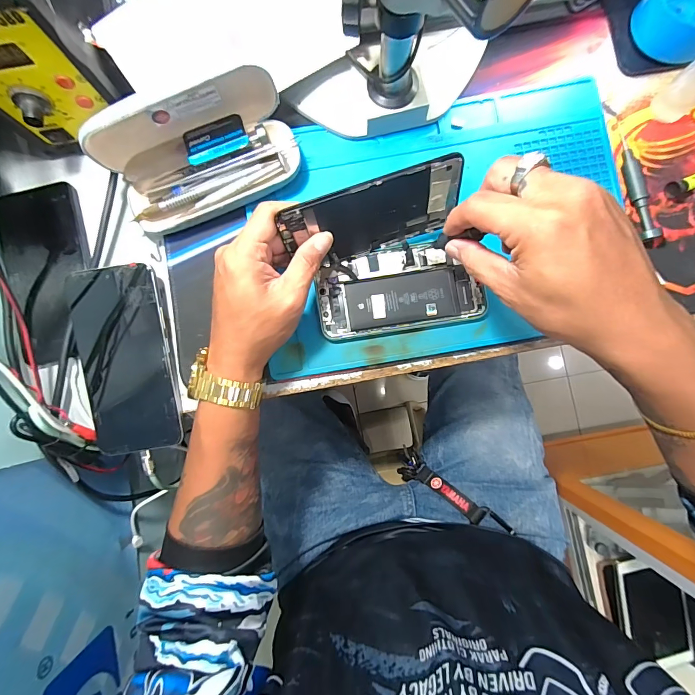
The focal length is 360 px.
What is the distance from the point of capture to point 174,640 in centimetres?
27.5

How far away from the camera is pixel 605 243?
185mm

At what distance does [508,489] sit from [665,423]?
27.1 centimetres

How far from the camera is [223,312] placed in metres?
0.273

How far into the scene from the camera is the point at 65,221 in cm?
34.7

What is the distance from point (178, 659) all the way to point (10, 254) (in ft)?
1.250

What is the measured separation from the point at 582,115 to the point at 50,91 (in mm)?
454

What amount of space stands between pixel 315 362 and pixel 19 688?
1.142ft

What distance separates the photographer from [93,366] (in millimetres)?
360

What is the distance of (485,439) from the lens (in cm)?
46.9

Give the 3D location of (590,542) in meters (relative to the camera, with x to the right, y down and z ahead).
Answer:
(0.456, 0.366, 0.677)

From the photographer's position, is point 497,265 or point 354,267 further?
point 354,267

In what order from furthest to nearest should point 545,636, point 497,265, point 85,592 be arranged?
point 85,592 → point 545,636 → point 497,265

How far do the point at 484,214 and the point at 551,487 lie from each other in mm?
417

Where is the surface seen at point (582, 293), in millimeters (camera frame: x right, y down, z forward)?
(123, -28, 189)

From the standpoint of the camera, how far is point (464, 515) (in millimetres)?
451

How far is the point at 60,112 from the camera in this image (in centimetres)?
30.3

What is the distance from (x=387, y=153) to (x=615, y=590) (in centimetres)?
83.2

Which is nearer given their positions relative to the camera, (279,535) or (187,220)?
(187,220)

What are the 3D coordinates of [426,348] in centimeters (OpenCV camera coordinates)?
(7.2, 0.1, 32.8)

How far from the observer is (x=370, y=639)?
29.7 centimetres

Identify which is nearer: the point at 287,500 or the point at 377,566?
the point at 377,566

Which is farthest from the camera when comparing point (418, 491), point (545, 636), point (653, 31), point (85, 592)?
point (418, 491)
